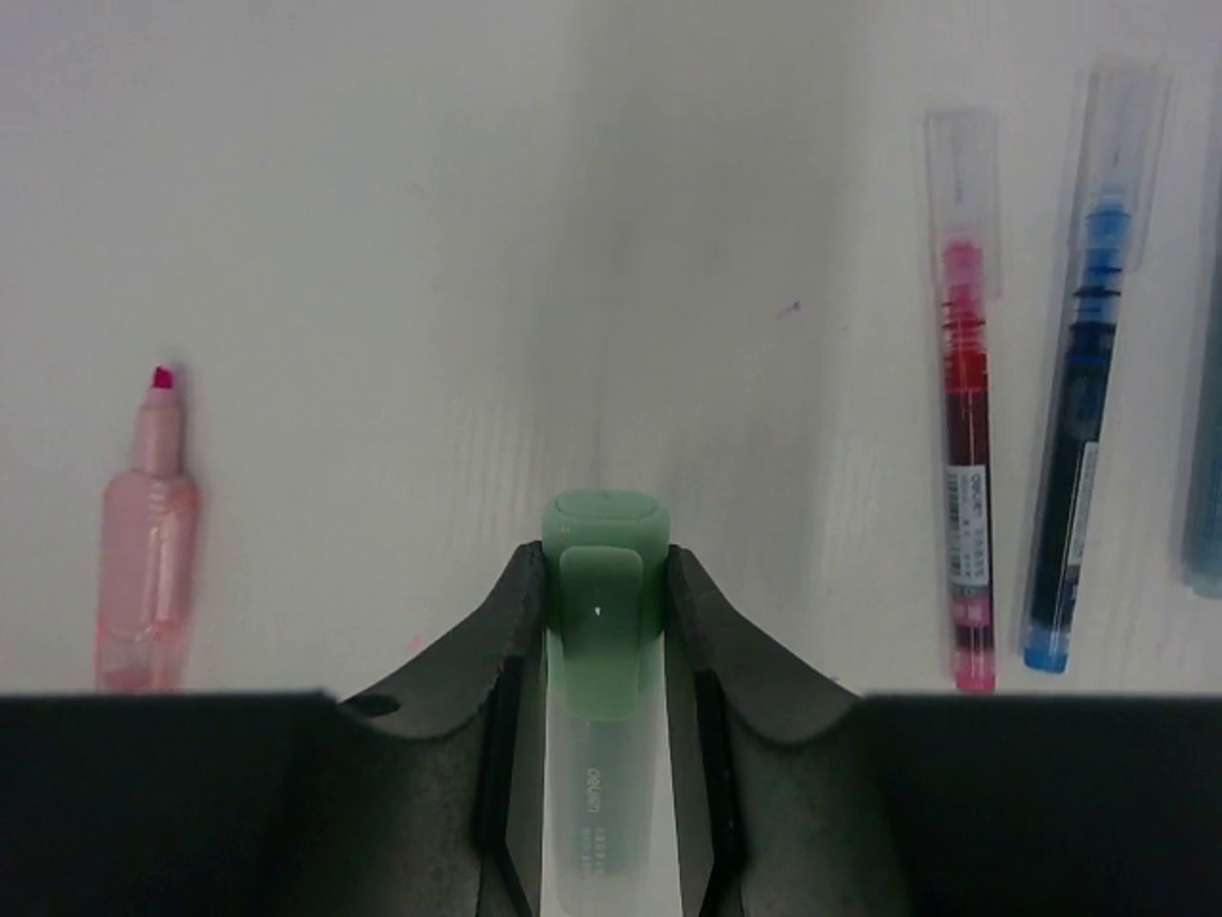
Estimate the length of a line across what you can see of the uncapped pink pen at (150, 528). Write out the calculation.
True size ≈ 2.8 cm
Edge pixels: (101, 526), (198, 531)
Apparent size = sqrt((198 - 101)^2 + (531 - 526)^2) = 97 px
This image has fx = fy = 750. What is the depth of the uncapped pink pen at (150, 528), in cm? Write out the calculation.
Depth = focal length * true size / apparent size = 750 * 2.8 / 97 = 21.6 cm
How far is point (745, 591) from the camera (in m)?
0.200
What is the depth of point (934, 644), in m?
0.193
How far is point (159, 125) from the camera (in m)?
0.212
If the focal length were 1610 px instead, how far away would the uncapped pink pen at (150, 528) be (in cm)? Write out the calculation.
Depth = focal length * true size / apparent size = 1610 * 2.8 / 97 = 46.5 cm
